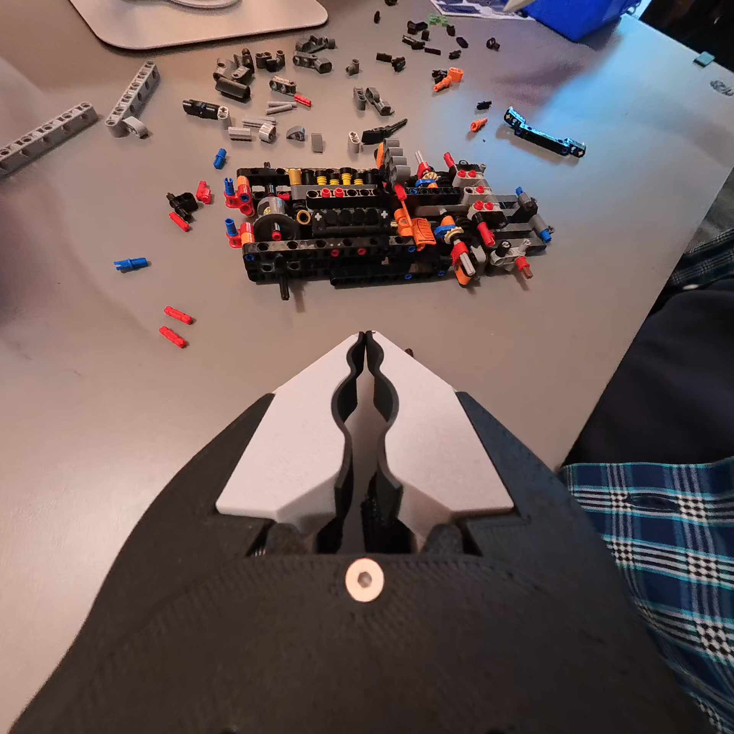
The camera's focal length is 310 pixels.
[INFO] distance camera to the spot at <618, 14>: 42.0 centimetres.
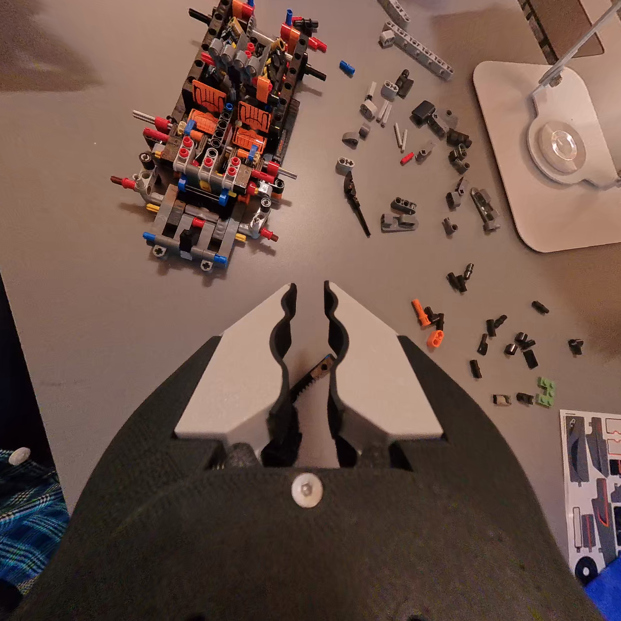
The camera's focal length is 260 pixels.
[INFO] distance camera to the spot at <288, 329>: 10.9 centimetres.
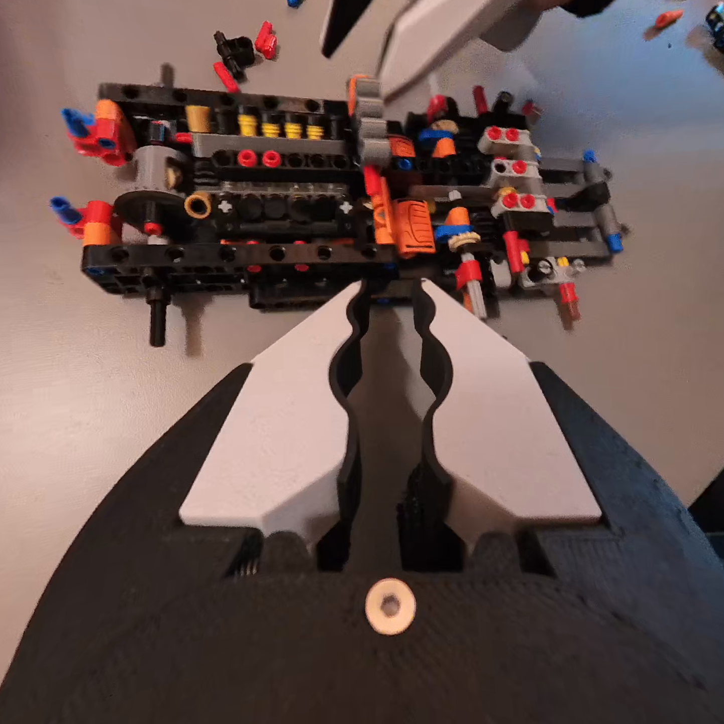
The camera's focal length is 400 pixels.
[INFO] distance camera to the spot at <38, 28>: 16.9 centimetres.
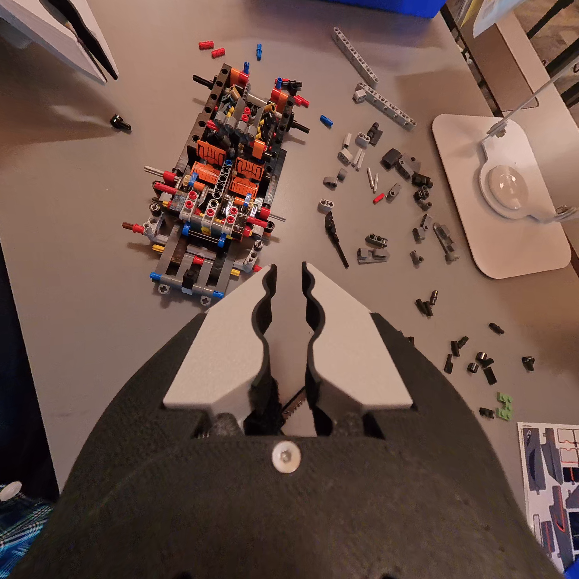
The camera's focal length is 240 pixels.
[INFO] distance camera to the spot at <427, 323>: 25.4 centimetres.
